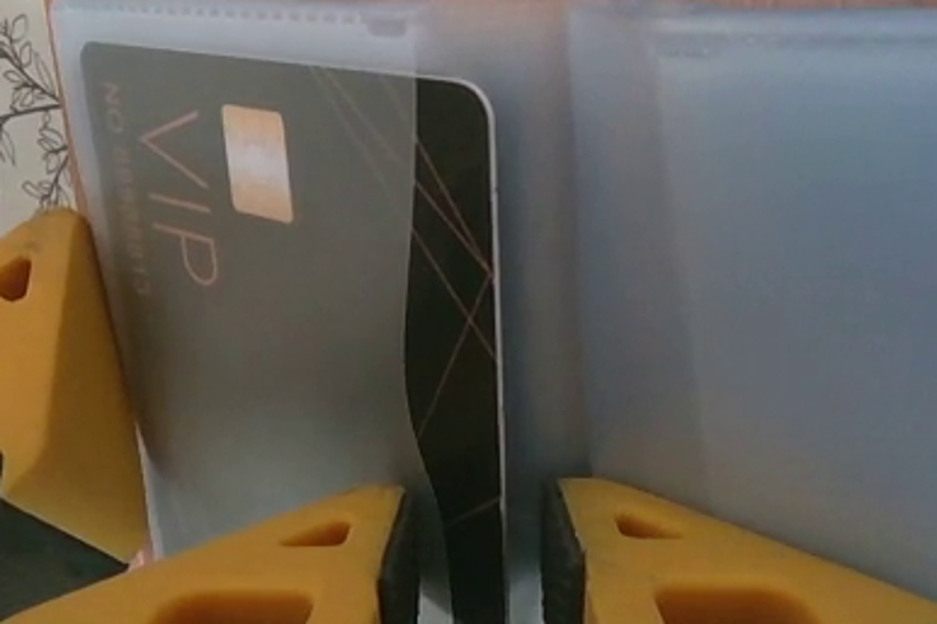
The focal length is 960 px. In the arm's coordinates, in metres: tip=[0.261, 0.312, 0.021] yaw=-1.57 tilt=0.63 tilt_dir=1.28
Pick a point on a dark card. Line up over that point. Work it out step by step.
Dark card: pixel (307, 304)
Going straight down, the gripper lands at: (484, 528)
Offset right in the picture ≈ -0.021 m
Offset up in the picture ≈ 0.019 m
Picture right, in the arm's axes = (cos(yaw), sin(yaw)) = (cos(-1.57), sin(-1.57)) = (0.001, -1.000)
Picture up, in the arm's axes = (-sin(yaw), cos(yaw)) = (1.000, 0.001)
Move = offset right × picture right + offset up × picture up = -0.021 × (0.001, -1.000) + 0.019 × (1.000, 0.001) = (0.019, 0.021) m
New position = tip + move = (0.261, 0.312) + (0.019, 0.021) = (0.280, 0.333) m
Distance to move = √(0.019² + 0.021²) = 0.028 m
Lined up before the move (within 0.02 m)? 0.028 ≥ 0.02, so no
